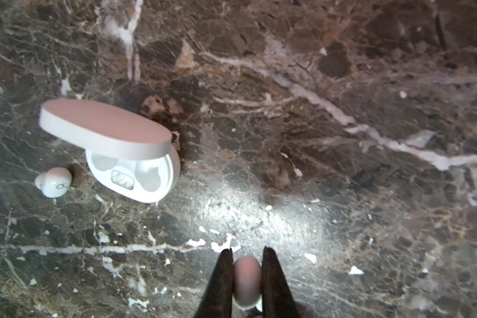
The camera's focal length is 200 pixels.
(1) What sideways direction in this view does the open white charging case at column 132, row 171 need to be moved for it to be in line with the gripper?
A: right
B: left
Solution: A
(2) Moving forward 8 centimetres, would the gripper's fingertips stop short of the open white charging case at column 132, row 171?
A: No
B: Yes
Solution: A
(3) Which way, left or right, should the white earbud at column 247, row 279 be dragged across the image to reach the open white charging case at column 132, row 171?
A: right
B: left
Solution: B
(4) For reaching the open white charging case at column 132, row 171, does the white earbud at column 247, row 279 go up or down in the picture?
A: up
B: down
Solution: A
